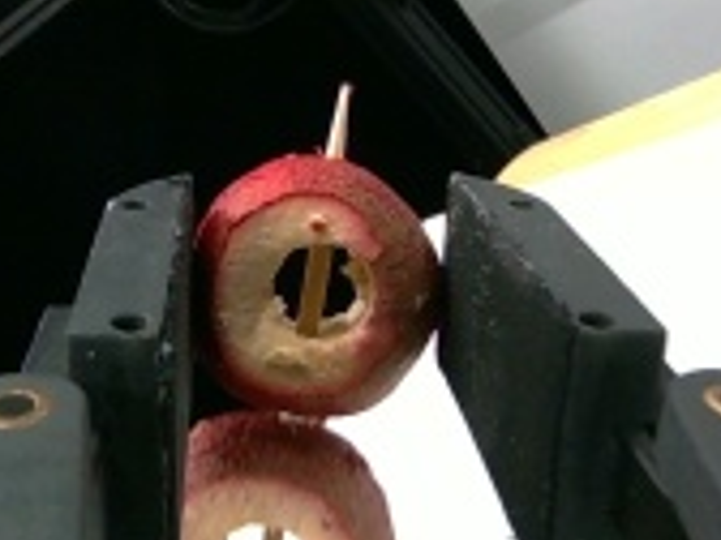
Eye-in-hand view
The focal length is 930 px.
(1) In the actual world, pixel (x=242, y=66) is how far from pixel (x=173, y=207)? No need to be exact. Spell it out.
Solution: One thousand five hundred twelve millimetres.
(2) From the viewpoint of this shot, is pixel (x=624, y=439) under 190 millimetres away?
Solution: Yes.
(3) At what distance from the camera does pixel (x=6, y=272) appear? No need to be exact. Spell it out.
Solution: One thousand three hundred twenty millimetres.
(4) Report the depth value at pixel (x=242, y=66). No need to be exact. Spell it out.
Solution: One thousand five hundred fifty-seven millimetres.
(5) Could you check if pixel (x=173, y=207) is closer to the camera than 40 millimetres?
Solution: No.
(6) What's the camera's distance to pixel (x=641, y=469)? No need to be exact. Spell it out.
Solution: Seventy-five millimetres.
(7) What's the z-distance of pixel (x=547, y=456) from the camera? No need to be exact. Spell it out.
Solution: Eighty-one millimetres.
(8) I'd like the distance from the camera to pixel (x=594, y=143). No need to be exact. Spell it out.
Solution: Five hundred seventy millimetres.
